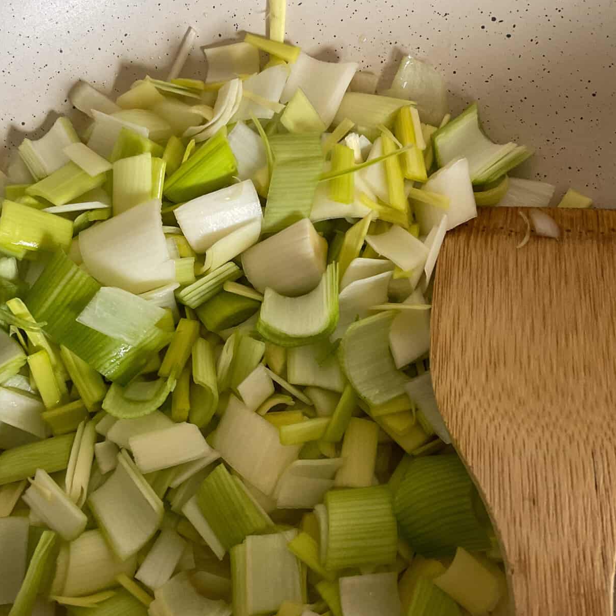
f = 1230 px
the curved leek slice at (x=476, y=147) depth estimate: 35 cm
